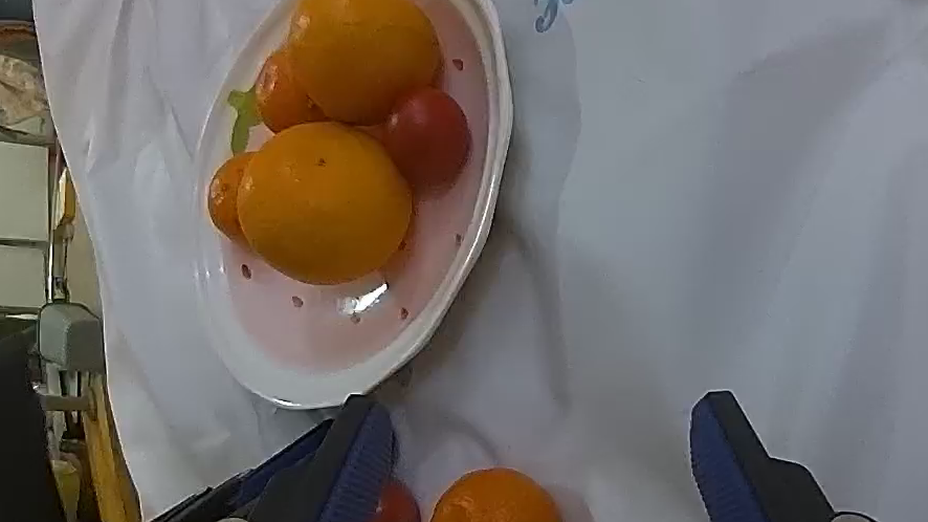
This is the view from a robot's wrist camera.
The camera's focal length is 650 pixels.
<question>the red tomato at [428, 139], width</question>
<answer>1.2 in.</answer>
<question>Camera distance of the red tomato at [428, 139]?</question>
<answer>8.7 in.</answer>
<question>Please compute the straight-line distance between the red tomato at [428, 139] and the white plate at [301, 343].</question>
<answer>4.3 in.</answer>
